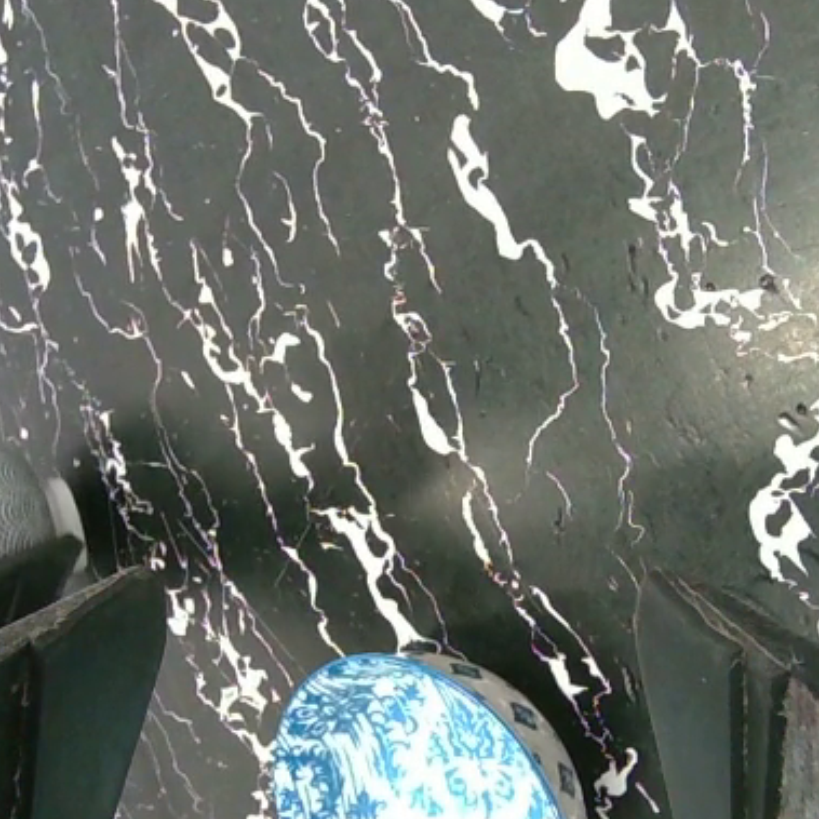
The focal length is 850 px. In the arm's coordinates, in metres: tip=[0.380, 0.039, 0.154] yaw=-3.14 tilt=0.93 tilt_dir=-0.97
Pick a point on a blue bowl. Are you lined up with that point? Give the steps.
Blue bowl: pixel (428, 813)
Spot straight below the gripper: (680, 486)
Error right in the image ≈ -0.086 m
Error up in the image ≈ -0.132 m
Image right, in the arm's axes = (cos(yaw), sin(yaw)) = (cos(-3.14), sin(-3.14)) = (-1.000, -0.002)
Image up, in the arm's axes = (-sin(yaw), cos(yaw)) = (0.002, -1.000)
Move = error right × image right + error up × image up = -0.086 × (-1.000, -0.002) + (-0.132) × (0.002, -1.000) = (0.086, 0.132) m
Target = tip + move = (0.380, 0.039) + (0.086, 0.132) = (0.466, 0.171) m
Distance to move = √(0.086² + 0.132²) = 0.158 m
Lined up (within 0.02 m)? 0.158 ≥ 0.02, so no
